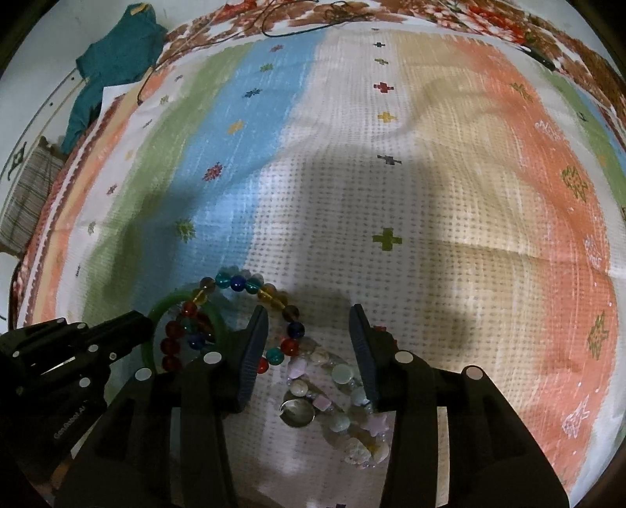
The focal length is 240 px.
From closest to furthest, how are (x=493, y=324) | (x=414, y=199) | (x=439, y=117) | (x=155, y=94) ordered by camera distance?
1. (x=493, y=324)
2. (x=414, y=199)
3. (x=439, y=117)
4. (x=155, y=94)

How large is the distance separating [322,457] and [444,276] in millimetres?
122

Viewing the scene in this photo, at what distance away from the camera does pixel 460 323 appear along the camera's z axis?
0.356 feet

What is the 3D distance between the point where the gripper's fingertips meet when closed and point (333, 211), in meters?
0.07

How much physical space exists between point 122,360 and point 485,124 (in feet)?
1.22

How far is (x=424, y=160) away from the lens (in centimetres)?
14.2

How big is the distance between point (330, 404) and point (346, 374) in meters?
0.02

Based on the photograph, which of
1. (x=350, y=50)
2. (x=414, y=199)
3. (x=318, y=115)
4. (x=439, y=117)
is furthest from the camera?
(x=350, y=50)

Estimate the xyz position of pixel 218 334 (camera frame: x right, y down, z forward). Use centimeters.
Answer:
(-5.6, 4.7, 13.1)

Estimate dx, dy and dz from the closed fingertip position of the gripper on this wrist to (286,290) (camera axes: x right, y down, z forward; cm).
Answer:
(-1.6, -1.7, 0.6)

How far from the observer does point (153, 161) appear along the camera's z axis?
22.1 cm

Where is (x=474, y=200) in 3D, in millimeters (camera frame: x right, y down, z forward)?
(103, -35, 125)

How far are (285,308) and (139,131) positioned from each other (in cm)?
36.3

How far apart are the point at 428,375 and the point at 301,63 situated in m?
0.32

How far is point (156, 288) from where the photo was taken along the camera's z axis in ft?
0.53

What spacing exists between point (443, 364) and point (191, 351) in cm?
15.4

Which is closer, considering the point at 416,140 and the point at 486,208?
the point at 486,208

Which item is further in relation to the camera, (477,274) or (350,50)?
(350,50)

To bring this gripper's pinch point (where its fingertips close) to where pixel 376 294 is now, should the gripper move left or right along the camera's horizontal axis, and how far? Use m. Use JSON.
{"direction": "right", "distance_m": 0.033}

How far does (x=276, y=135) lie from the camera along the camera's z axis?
183 mm

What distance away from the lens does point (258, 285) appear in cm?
13.7

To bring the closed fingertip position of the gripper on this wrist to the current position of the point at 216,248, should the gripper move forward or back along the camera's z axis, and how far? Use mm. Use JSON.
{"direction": "forward", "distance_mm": 28}

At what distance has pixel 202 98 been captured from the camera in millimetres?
245

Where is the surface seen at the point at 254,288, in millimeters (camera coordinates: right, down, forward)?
(-34, 19, 136)

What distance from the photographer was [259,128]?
0.19m

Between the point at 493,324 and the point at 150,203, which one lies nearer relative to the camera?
the point at 493,324

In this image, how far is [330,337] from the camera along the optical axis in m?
0.12
